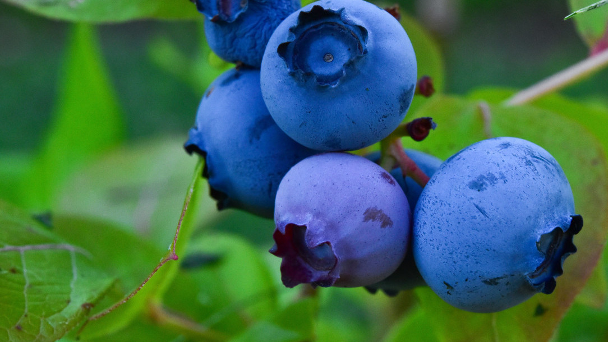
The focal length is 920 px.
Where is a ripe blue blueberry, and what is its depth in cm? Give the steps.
Pixel: (494, 225)
Opposite edges: (449, 303), (541, 147)
Apparent size = √((541 − 449)² + (303 − 147)²) = 181 px
Physical size ≈ 1.6 cm
Depth = focal length × physical size ÷ apparent size = 920 × 1.6 ÷ 181 = 8.1 cm
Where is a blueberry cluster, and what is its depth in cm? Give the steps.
Pixel: (351, 195)
Opposite edges: (193, 0), (549, 292)
Apparent size = √((549 − 193)² + (292 − 0)²) = 460 px
Physical size ≈ 4.1 cm
Depth = focal length × physical size ÷ apparent size = 920 × 4.1 ÷ 460 = 8.2 cm
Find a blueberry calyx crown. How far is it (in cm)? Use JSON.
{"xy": [323, 46], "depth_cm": 8.2}
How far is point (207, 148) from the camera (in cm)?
9.2
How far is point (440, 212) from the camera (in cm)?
8.2
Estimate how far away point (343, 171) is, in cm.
8.3
